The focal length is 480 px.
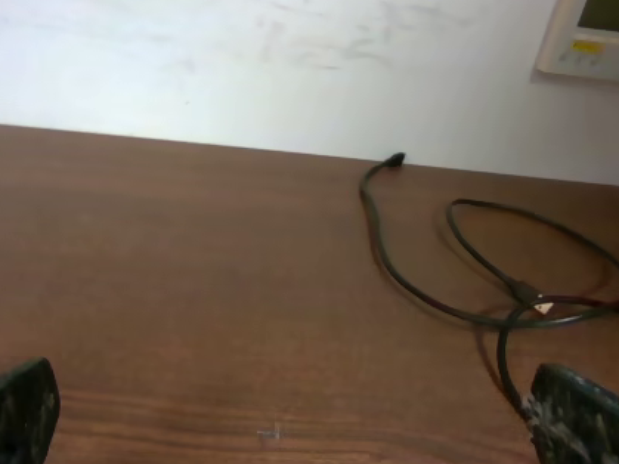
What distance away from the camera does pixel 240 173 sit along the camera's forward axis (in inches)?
21.58

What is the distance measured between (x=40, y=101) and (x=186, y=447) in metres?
0.49

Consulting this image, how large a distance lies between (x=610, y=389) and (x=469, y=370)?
0.10 m

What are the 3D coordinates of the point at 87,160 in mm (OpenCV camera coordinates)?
(-248, -80, 526)

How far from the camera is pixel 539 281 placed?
1.460ft

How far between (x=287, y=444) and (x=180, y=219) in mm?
248

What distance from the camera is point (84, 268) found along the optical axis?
372 millimetres

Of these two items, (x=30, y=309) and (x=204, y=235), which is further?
(x=204, y=235)

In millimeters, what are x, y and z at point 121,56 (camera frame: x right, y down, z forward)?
(-218, -204, 544)

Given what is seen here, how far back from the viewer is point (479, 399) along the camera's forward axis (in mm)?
318

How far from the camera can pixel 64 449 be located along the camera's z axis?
0.815ft

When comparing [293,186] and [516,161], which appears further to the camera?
[516,161]

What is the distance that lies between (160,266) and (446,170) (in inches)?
16.09

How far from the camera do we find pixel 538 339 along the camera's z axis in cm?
37.8

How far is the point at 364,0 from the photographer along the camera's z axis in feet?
1.73

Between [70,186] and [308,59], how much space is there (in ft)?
0.98

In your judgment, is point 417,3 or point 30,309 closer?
point 30,309

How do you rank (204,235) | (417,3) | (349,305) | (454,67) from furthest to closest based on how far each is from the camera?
(454,67)
(417,3)
(204,235)
(349,305)

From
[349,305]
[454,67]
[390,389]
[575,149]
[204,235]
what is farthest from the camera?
[575,149]

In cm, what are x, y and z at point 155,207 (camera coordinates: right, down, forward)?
(-15.0, -2.4, 46.4)

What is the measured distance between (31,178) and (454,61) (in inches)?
19.23

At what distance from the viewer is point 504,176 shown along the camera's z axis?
650mm

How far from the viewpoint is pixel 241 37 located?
541 mm
